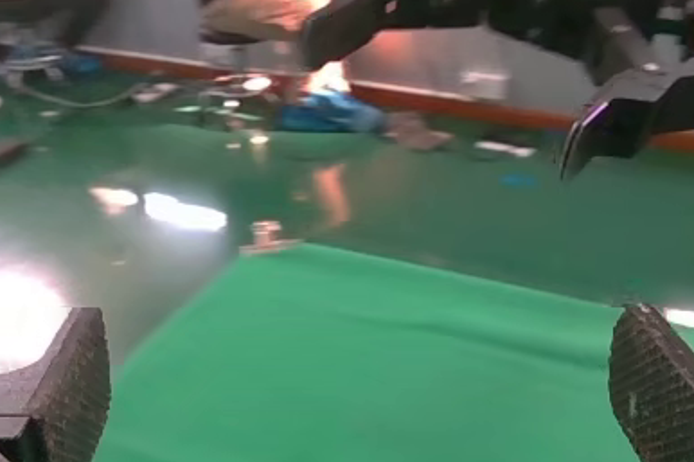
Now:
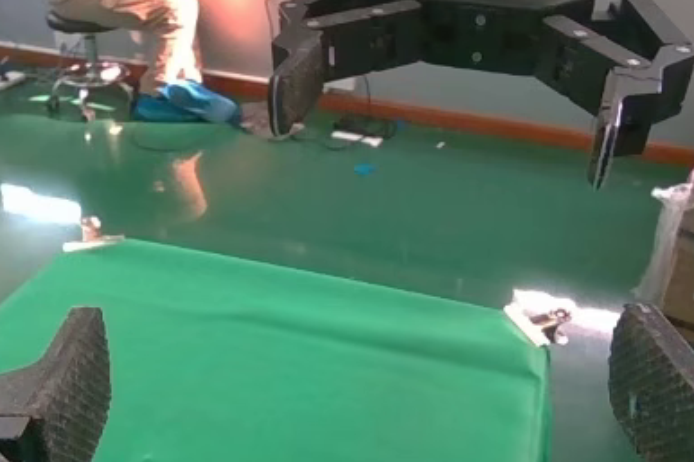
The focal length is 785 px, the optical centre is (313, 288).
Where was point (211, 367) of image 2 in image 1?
[400, 377]
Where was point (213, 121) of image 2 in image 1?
[357, 130]
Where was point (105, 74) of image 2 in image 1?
[250, 85]
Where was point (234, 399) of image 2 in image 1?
[428, 412]
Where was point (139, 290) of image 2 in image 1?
[320, 295]
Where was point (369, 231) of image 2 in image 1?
[518, 243]
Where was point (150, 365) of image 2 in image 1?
[337, 372]
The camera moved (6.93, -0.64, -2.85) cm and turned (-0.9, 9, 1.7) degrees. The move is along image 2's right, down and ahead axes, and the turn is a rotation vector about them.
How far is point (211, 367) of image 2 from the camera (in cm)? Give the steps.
Match in image 1: (400, 377)
Lens distortion: small
Corrected for the turn = (400, 377) rotated by (0.9, -9, -1.7) degrees = (279, 363)
Disparity in x = 279 − 211 = 68 px
Pixels from centre = 279 − 313 = -34 px
Depth = (focal length × move right − pixels from centre × move ahead) / disparity = (785 × 6.93 − (-34) × (-2.85)) / 68 = (5440.05 − 96.9) / 68 = 5343.15 / 68 = 78.6 cm
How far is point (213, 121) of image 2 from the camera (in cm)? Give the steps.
Match in image 1: (357, 130)
Lens distortion: small
Corrected for the turn = (357, 130) rotated by (0.9, -9, -1.7) degrees = (228, 117)
Disparity in x = 228 − 213 = 15 px
Pixels from centre = 228 − 313 = -85 px
Depth = (focal length × move right − pixels from centre × move ahead) / disparity = (785 × 6.93 − (-85) × (-2.85)) / 15 = (5440.05 − 242.25) / 15 = 5197.8 / 15 = 346.5 cm
